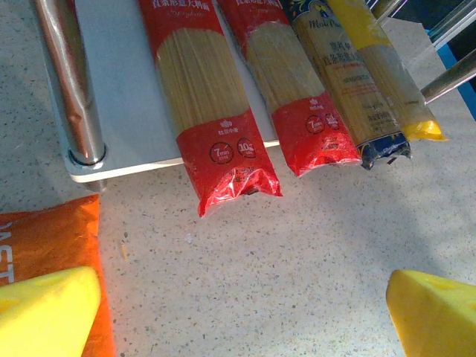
(1) Would shifting the gripper to the left, as the camera sees it, shrink its sideways misalignment with the red pack at (x=311, y=130)?
Solution: No
(2) If something struck the orange bag at (x=53, y=239) on its left as seen in the photo, would the orange bag at (x=53, y=239) move toward the edge or the middle of the frame?
Solution: The middle
(3) Annotating this image, I draw a line starting at the gripper and ending at the red pack at (x=311, y=130). Does it head left or right?
Solution: Right
(4) If this photo were flipped top to bottom, which half would the part of the orange bag at (x=53, y=239) appear in, left or right?
Solution: Left
